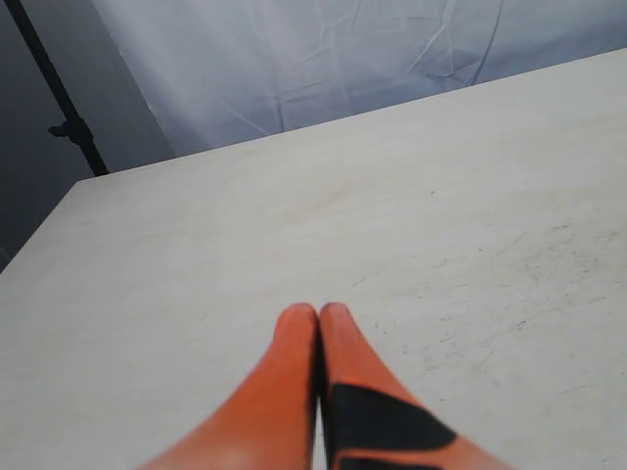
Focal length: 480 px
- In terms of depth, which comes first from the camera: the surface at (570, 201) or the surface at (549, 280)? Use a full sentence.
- Of the surface at (570, 201) and the surface at (549, 280), nearest the camera position is the surface at (549, 280).
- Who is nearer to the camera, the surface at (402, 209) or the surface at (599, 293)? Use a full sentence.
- Of the surface at (402, 209) and the surface at (599, 293), the lower depth value goes to the surface at (599, 293).
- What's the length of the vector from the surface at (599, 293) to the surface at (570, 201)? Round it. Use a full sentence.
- In the real scene, the surface at (599, 293) and the surface at (570, 201) are separated by 11 cm, point to point.
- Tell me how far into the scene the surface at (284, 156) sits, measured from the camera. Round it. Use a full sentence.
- The estimated depth of the surface at (284, 156) from the camera is 62 cm.
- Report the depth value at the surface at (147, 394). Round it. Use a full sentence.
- Seen from the camera, the surface at (147, 394) lies at a depth of 36 cm.
